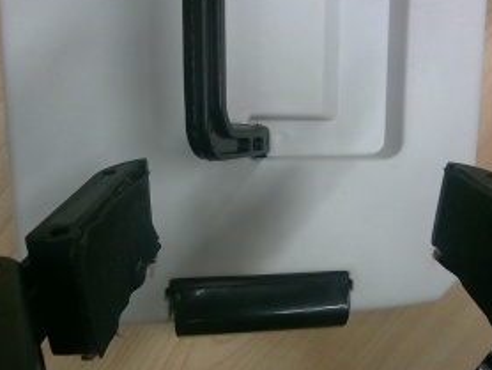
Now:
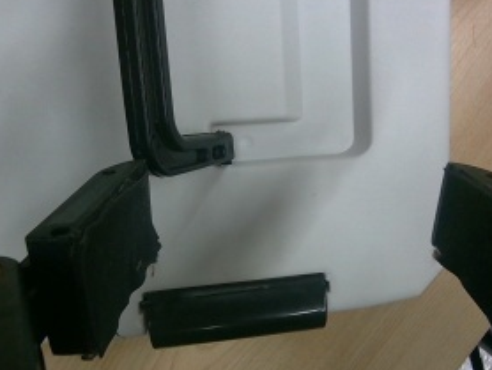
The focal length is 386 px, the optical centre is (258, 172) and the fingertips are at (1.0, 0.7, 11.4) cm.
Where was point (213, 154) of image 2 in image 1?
[254, 145]
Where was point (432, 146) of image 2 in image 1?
[460, 154]
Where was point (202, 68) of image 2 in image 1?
[246, 62]
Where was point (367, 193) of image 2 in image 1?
[394, 195]
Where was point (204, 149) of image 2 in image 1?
[246, 139]
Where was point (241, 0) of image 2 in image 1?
[288, 1]
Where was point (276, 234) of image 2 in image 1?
[305, 230]
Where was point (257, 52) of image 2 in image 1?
[299, 51]
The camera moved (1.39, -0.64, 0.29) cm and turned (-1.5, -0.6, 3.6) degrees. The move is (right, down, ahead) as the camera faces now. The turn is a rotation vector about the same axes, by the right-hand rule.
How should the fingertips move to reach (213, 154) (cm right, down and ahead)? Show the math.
Same point in image 1: (254, 145)
Lens distortion: small
Corrected for the turn = (254, 145) rotated by (1.5, 0.6, -3.6) degrees = (256, 135)
Disparity in x = 256 - 213 = 43 px
Pixels from centre = 256 - 258 = -2 px
Depth = (focal length * move right - pixels from centre * move ahead) / disparity = (386 * 1.39 - (-2) * 0.29) / 43 = (536.54 - (-0.58)) / 43 = 537.12 / 43 = 12.5 cm
Right of the camera = (x - centre x) * depth / focal length = (213 - 258) * 12.5 / 386 = -1.5 cm
Down from the camera = (y - centre y) * depth / focal length = (154 - 172) * 12.5 / 386 = -0.6 cm
Offset = (right, down, depth) - fingertips = (-1.5, -0.6, 12.5) - (1.0, 0.7, 11.4) = (-2.5, -1.3, 1.1) cm
Between the fingers? maybe
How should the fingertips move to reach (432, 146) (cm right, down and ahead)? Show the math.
Same point in image 1: (460, 154)
Lens distortion: small
Corrected for the turn = (460, 154) rotated by (1.5, 0.6, -3.6) degrees = (464, 131)
Disparity in x = 464 - 432 = 32 px
Pixels from centre = 464 - 258 = 206 px
Depth = (focal length * move right - pixels from centre * move ahead) / disparity = (386 * 1.39 - 206 * 0.29) / 32 = (536.54 - 59.74) / 32 = 476.8 / 32 = 14.9 cm
Right of the camera = (x - centre x) * depth / focal length = (432 - 258) * 14.9 / 386 = 6.7 cm
Down from the camera = (y - centre y) * depth / focal length = (146 - 172) * 14.9 / 386 = -1.0 cm
Offset = (right, down, depth) - fingertips = (6.7, -1.0, 14.9) - (1.0, 0.7, 11.4) = (5.7, -1.7, 3.5) cm
Between the fingers? no
